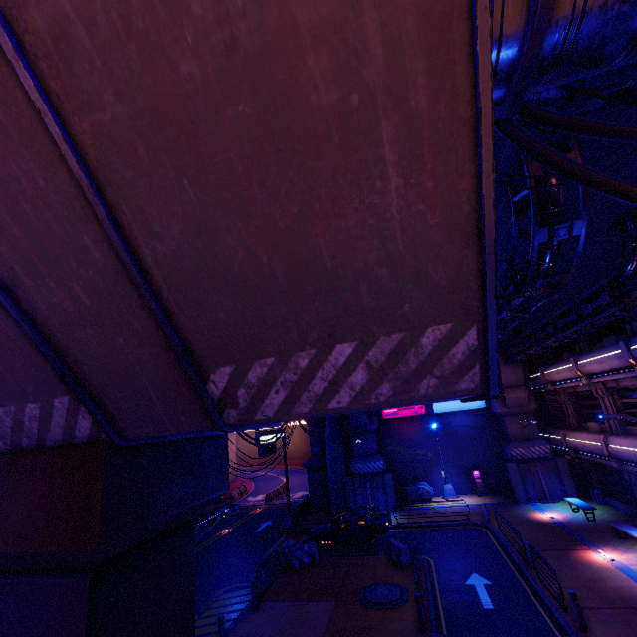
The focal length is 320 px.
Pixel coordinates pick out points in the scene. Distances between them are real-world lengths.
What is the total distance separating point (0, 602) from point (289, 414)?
4.70m

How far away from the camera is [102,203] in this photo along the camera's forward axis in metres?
2.51

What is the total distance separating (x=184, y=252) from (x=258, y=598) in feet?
58.4

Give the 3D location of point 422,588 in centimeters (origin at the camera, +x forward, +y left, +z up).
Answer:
(1388, -453, -1178)

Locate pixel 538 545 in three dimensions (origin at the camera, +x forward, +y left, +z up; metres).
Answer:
(16.50, -11.42, -11.78)

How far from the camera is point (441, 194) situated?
2279 millimetres

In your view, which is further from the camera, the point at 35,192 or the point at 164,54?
the point at 35,192

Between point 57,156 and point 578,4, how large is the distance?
15.3ft

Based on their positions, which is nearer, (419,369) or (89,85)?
(89,85)

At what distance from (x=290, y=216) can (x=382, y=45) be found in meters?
1.18

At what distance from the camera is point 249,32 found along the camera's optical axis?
1.95 meters

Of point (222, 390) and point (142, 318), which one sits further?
point (222, 390)

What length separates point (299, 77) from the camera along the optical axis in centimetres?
204

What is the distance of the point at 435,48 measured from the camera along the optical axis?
1906mm

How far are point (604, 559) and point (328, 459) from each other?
18.0 metres

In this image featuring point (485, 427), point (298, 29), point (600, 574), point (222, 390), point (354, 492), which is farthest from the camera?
point (485, 427)

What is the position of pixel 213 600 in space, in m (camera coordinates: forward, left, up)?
(15.48, 5.10, -13.71)

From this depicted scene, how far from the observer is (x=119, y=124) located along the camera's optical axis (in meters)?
2.27

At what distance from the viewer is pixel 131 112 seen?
2.22m

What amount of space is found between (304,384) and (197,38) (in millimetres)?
2791

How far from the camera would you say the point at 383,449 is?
3038cm

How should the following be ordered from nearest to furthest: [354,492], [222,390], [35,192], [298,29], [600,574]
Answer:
1. [298,29]
2. [35,192]
3. [222,390]
4. [600,574]
5. [354,492]

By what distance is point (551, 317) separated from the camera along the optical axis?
16594 mm
